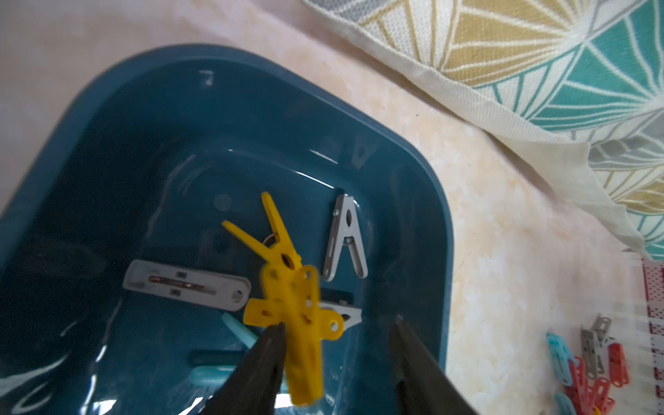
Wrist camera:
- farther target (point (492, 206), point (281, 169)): Point (492, 206).
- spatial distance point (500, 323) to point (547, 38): 24 cm.
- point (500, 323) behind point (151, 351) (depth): 13 cm.
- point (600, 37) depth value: 12 cm.
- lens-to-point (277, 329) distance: 10 cm.
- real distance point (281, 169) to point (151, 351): 11 cm.
